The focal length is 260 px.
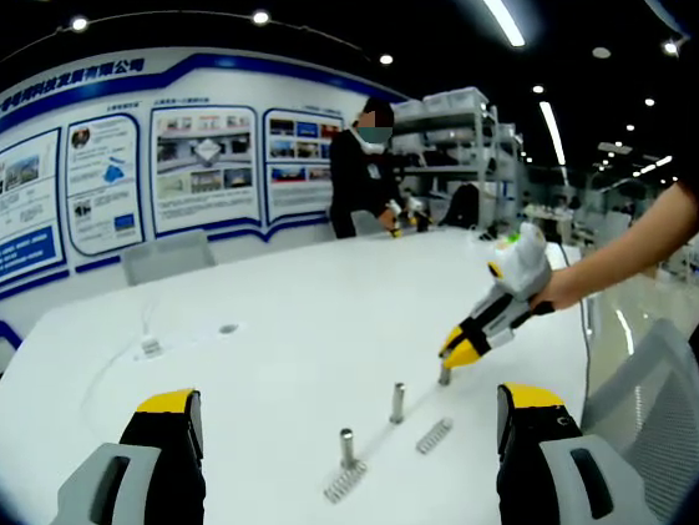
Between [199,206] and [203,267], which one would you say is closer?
[203,267]

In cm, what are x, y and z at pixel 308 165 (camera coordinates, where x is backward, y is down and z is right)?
(-247.9, -96.7, -40.4)

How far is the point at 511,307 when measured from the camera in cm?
27.7

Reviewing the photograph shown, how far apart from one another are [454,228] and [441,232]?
22.0 cm

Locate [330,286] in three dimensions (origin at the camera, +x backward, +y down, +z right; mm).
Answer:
(-731, 66, -52)

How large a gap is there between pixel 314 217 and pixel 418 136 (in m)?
1.99

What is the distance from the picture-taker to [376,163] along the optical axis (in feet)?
4.97

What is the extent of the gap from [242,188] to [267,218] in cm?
36.7

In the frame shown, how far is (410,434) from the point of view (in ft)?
0.81

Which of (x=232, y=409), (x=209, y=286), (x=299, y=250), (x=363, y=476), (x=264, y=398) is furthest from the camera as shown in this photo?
(x=299, y=250)

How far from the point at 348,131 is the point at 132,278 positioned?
1354mm

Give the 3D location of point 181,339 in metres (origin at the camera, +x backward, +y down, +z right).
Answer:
(-0.441, 0.156, -0.341)

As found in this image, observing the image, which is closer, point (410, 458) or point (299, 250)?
point (410, 458)

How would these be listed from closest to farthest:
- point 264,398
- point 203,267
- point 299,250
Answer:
point 264,398
point 203,267
point 299,250

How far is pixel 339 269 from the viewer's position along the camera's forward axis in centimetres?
88.6

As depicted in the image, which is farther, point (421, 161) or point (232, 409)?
point (421, 161)

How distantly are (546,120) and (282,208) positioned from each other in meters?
4.89

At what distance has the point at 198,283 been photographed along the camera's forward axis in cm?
78.4

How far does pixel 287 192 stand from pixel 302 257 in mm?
1518

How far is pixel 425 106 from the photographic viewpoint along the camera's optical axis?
222.9 cm

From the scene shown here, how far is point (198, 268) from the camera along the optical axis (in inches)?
40.63

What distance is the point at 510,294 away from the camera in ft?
0.97

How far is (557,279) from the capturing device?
25.2cm
